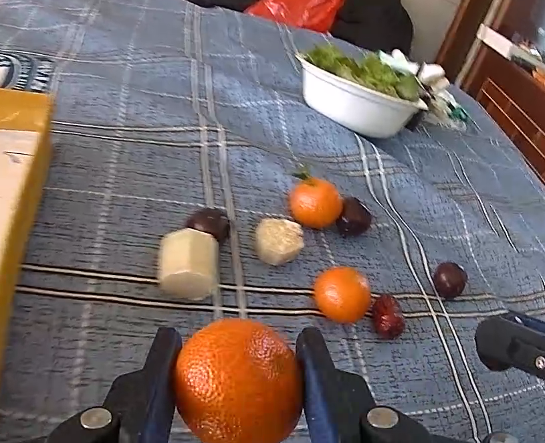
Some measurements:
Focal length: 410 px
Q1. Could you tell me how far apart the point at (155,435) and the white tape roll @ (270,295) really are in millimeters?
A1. I'd need a view that shows the white tape roll, and this one doesn't.

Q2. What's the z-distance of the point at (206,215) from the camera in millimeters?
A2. About 251 millimeters from the camera.

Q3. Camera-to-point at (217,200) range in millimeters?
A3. Estimated at 296 millimeters.

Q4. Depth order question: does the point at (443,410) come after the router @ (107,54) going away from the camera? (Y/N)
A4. This photo doesn't show any router.

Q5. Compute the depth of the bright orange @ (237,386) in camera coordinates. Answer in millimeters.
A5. Close to 92 millimeters.

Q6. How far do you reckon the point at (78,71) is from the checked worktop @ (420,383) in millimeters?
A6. Looks like 400 millimeters.

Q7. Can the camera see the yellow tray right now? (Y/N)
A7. Y

